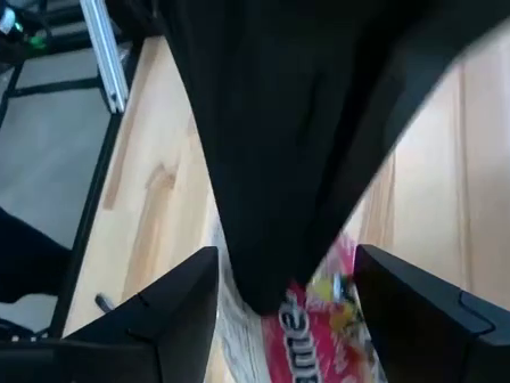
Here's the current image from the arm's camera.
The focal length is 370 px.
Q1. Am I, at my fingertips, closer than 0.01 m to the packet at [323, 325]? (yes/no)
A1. no

